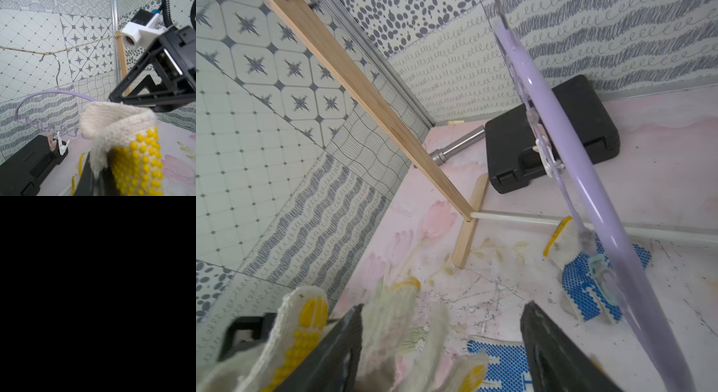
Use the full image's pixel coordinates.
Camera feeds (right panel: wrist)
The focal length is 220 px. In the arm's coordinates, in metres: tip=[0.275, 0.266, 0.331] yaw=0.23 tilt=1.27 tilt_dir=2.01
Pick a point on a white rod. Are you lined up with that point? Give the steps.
White rod: at (513, 219)
Where the gripper would land if lowered vertically: (574, 380)
Offset right in the image ≈ -0.023 m
Offset up in the image ≈ 0.243 m
Image right, in the arm's axes = (cos(yaw), sin(yaw)) = (cos(0.23), sin(0.23)) = (0.974, 0.228)
Image up, in the arm's axes = (-sin(yaw), cos(yaw)) = (-0.228, 0.974)
Move = offset right · image right + offset up · image up = -0.023 · (0.974, 0.228) + 0.243 · (-0.228, 0.974) = (-0.078, 0.231) m
Goal = tip + move = (0.275, 0.266) + (-0.078, 0.231) = (0.197, 0.497) m
Distance to move = √((-0.078)² + 0.231²) = 0.244 m
Lined up (within 0.02 m)? 0.244 ≥ 0.02, so no
